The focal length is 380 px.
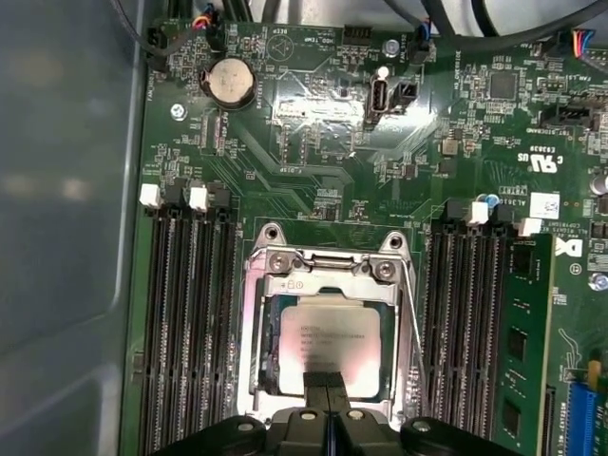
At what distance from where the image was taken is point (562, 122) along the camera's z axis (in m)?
0.165

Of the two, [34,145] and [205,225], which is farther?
[205,225]

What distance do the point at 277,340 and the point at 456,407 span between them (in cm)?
8.5

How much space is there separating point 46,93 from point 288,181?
94 mm

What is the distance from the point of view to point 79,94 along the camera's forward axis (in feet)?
0.428

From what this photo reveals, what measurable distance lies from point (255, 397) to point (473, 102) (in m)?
0.162

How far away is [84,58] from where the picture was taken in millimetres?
131

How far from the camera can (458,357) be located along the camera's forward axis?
0.165 metres

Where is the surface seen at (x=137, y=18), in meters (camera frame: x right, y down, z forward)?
(-0.072, -0.093, 0.163)

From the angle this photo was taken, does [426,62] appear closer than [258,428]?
No

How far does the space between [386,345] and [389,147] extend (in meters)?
0.088

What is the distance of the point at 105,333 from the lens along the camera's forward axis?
157 millimetres

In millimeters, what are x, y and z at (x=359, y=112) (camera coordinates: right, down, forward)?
(26, -54, 170)

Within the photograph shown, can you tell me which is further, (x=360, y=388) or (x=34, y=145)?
(x=360, y=388)

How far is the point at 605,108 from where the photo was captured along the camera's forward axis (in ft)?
0.553

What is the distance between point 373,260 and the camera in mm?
163

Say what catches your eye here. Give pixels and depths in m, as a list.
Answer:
- green motherboard [313,143]: 0.171 m
- green memory stick [525,351]: 0.146 m
- cpu [328,333]: 0.161 m

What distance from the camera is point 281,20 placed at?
18.5cm
